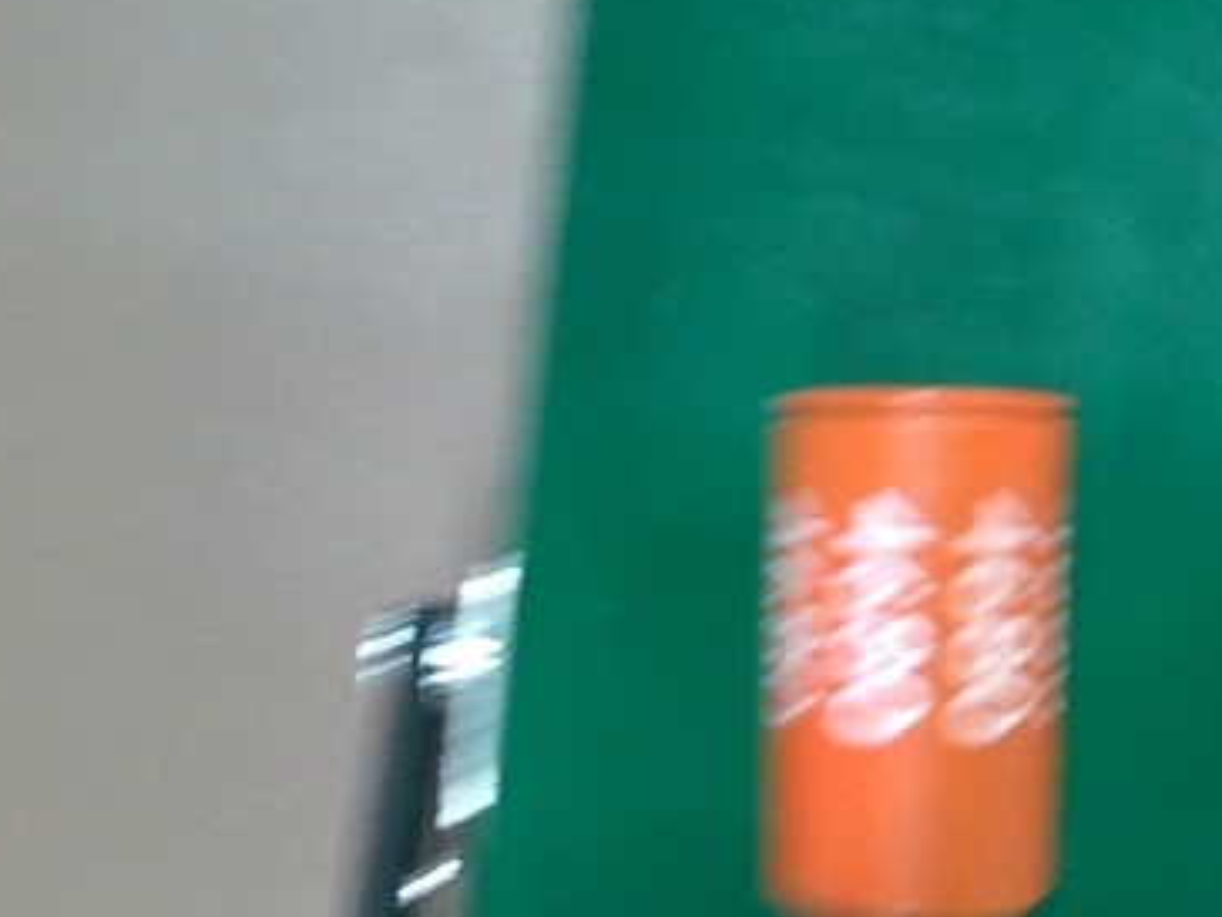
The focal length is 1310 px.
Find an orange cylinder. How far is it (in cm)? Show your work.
Pixel: (914, 653)
Edges: (767, 655), (1062, 667)
Apparent size = sqrt((1062 - 767)^2 + (667 - 655)^2) = 295 px
Actual size: about 5.2 cm
Distance = focal length * actual size / apparent size = 1310 * 5.2 / 295 = 23.1 cm
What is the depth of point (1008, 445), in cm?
21.6
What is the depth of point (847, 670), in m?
0.22
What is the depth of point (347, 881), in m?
0.30
